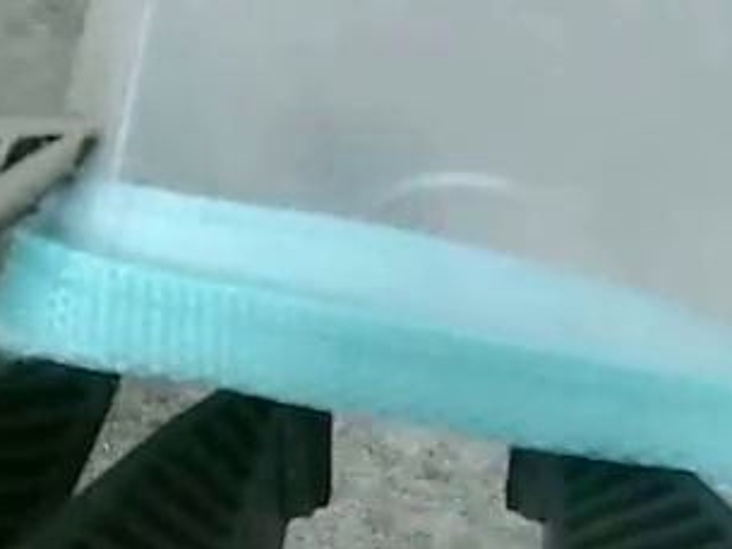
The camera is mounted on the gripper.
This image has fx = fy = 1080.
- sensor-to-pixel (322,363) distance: 4.2 inches.
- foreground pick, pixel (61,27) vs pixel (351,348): Pixel (351,348).
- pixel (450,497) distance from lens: 9.0 inches.
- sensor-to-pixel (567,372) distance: 4.3 inches.
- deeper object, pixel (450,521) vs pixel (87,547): Pixel (450,521).
